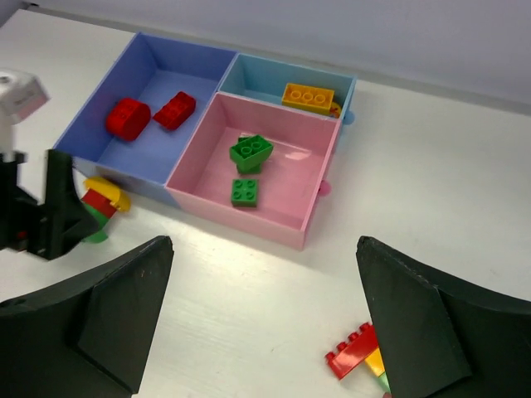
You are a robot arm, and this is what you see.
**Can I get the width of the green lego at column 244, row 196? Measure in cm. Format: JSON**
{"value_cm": 3.2}

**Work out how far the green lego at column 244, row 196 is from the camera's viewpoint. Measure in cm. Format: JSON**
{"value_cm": 41.0}

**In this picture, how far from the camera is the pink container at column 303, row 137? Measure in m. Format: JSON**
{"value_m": 0.437}

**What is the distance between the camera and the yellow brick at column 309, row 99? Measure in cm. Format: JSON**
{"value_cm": 43.4}

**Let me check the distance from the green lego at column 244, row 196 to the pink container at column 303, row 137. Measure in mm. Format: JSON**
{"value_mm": 114}

